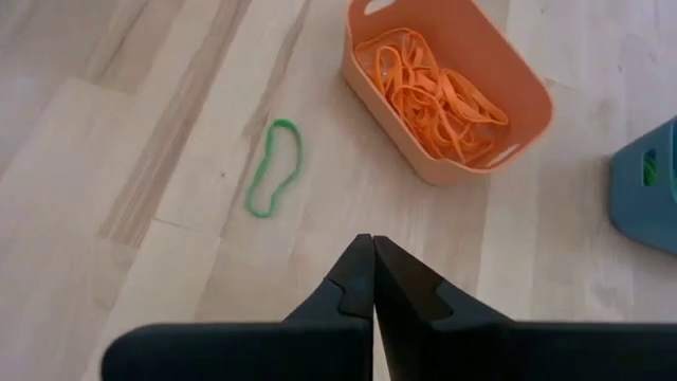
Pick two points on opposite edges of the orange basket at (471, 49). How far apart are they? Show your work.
Physical size ≈ 10.9 cm
Edge pixels: (380, 122), (496, 30)
Size in the image = √((496 − 380)² + (122 − 30)²) = 148 px
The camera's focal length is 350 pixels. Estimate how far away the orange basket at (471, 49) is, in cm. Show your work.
Depth = focal length × physical size ÷ size in the image = 350 × 10.9 ÷ 148 = 25.8 cm
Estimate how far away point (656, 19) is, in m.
0.392
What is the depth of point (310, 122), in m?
0.266
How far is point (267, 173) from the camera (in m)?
0.247
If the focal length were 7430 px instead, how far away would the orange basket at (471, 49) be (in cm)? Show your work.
Depth = focal length × physical size ÷ size in the image = 7430 × 10.9 ÷ 148 = 547.2 cm
